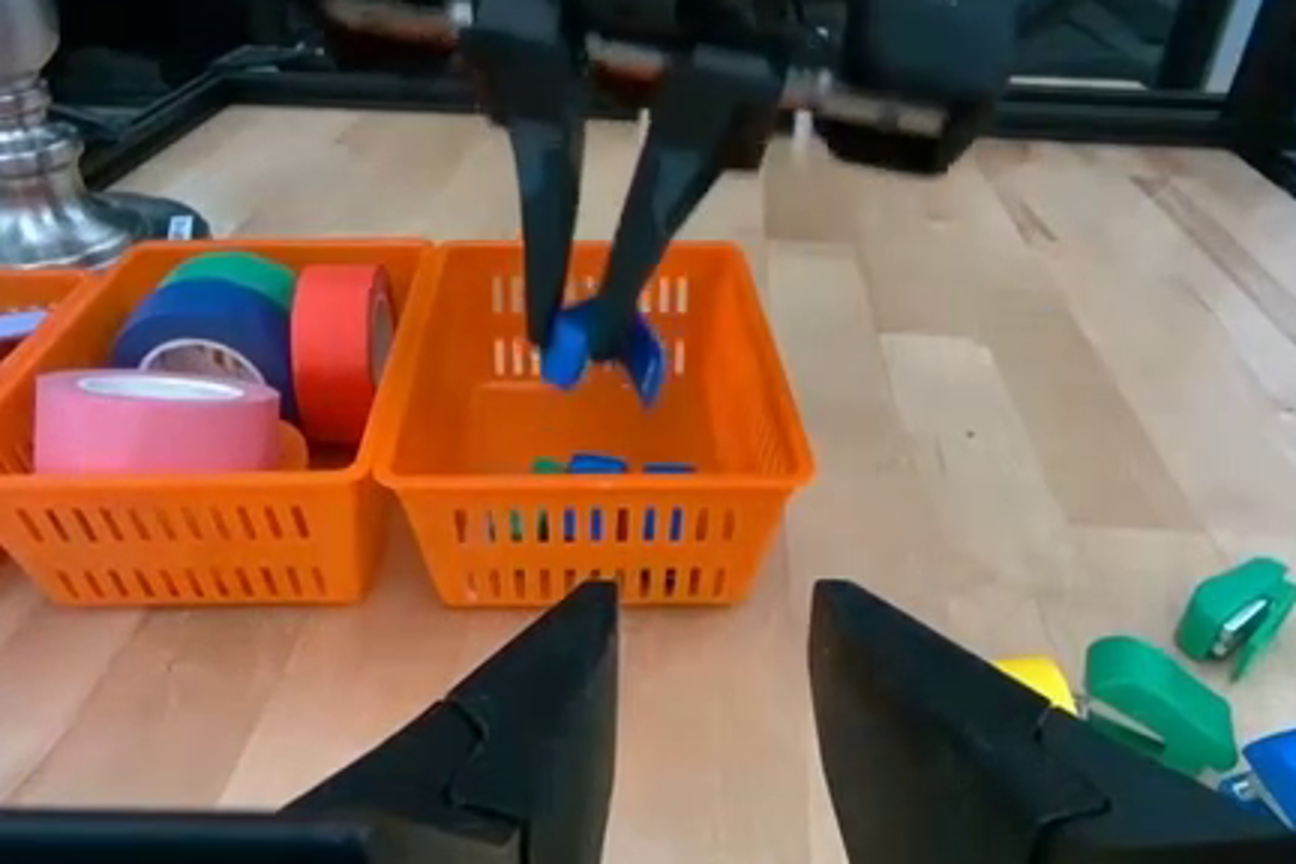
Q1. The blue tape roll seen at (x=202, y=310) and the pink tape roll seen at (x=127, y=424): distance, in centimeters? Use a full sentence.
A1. The distance of the blue tape roll seen at (x=202, y=310) from the pink tape roll seen at (x=127, y=424) is about 6.6 cm.

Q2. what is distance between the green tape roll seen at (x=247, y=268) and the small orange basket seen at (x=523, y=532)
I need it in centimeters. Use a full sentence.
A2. Measured in 3D, the distance from the green tape roll seen at (x=247, y=268) to the small orange basket seen at (x=523, y=532) is 15.5 cm.

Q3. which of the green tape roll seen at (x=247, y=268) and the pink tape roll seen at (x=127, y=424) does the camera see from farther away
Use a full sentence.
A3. Between the green tape roll seen at (x=247, y=268) and the pink tape roll seen at (x=127, y=424), the object deeper in the scene is the green tape roll.

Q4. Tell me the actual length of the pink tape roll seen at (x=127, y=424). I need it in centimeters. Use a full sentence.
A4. Lengthwise, the pink tape roll seen at (x=127, y=424) comes in at around 6.5 cm.

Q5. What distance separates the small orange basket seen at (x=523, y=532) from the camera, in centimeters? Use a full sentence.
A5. The image puts the small orange basket seen at (x=523, y=532) at a depth of 26.4 cm.

